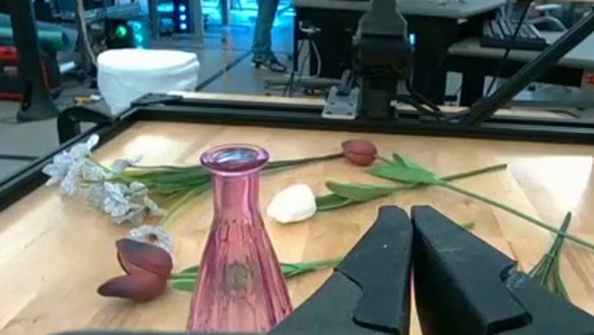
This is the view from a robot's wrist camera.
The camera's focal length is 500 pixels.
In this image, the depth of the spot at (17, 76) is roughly 4.28 m.
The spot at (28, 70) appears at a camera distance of 3.87 m.
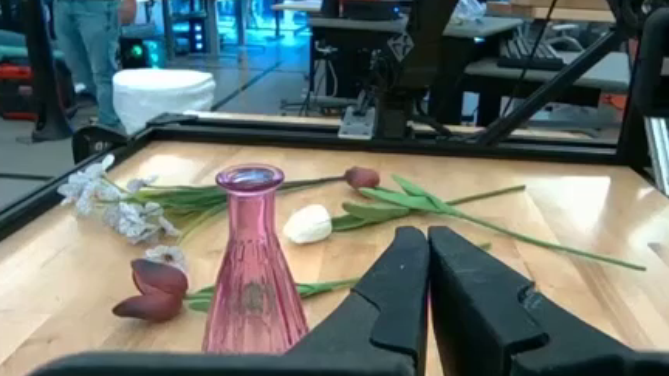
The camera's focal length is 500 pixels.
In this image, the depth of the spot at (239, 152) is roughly 0.74 m.
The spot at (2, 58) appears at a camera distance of 4.28 m.
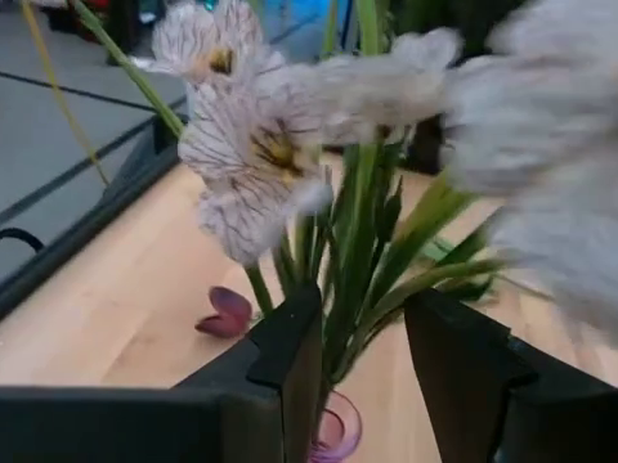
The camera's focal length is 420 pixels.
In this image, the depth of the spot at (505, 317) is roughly 0.45 m.
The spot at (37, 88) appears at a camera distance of 3.16 m.
